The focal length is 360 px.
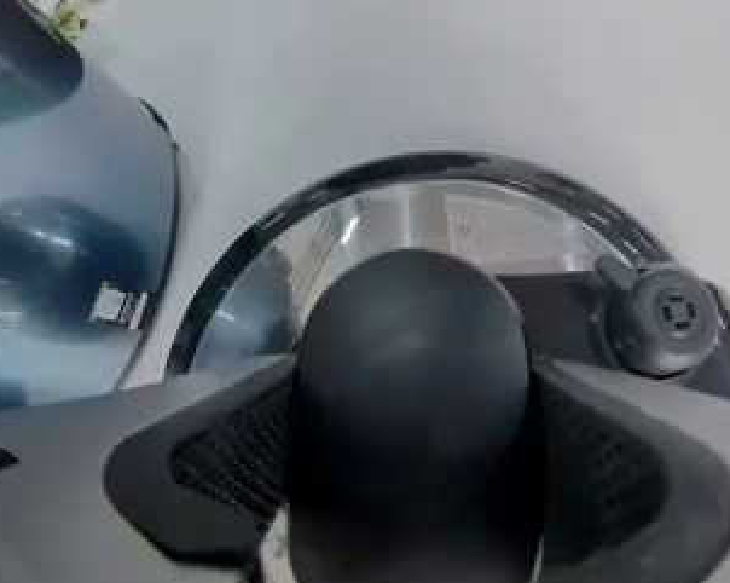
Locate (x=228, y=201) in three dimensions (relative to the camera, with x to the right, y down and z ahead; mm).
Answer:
(-87, -53, 224)

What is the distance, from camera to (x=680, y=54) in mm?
147

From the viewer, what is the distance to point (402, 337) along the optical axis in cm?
9.9

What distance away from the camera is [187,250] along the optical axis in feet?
0.744

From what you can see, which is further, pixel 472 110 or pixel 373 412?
pixel 472 110

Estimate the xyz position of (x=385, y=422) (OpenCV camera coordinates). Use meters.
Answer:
(0.005, 0.035, 0.101)

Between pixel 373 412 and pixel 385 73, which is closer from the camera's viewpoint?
pixel 373 412

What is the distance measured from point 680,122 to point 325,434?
23.5 centimetres

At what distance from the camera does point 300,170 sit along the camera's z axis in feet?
0.695

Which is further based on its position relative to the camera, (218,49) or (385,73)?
(218,49)

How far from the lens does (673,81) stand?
0.489ft

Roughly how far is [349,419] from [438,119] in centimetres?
16.6

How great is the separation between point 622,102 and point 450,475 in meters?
0.208

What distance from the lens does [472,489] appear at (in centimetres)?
9.7

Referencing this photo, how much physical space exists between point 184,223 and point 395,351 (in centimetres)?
19.0

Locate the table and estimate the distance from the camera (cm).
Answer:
[603, 42], 16.4 cm

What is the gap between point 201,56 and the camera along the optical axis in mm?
259

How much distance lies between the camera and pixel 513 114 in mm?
178
